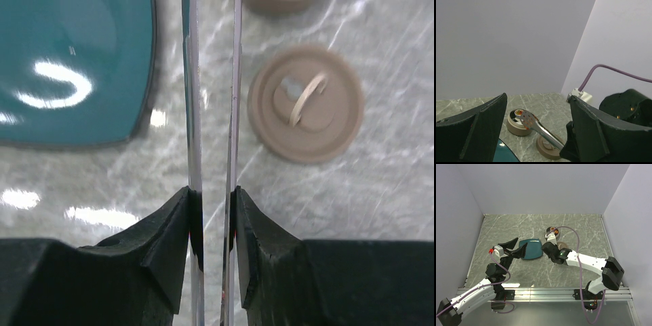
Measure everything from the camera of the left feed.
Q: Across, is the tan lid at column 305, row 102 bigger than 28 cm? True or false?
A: false
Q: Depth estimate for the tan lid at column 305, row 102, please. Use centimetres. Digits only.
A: 25.9
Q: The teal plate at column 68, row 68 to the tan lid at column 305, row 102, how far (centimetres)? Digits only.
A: 22.2
